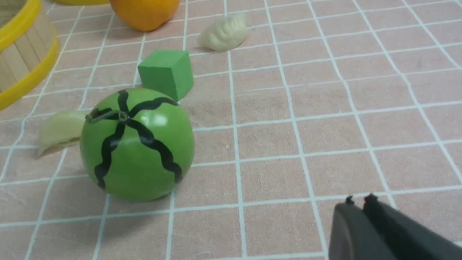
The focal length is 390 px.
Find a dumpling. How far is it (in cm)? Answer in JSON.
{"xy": [224, 32], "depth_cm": 40.1}
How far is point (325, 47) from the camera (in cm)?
38.7
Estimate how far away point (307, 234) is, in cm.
24.5
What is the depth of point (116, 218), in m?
0.276
